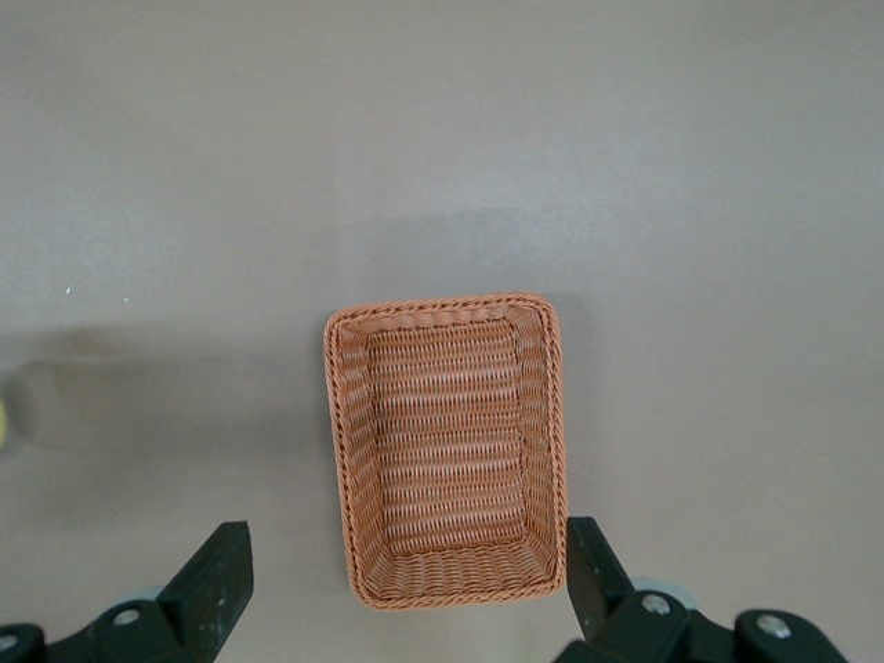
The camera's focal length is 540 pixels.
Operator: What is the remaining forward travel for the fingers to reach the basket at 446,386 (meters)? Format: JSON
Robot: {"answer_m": 0.445}
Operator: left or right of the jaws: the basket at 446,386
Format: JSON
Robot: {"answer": "right"}
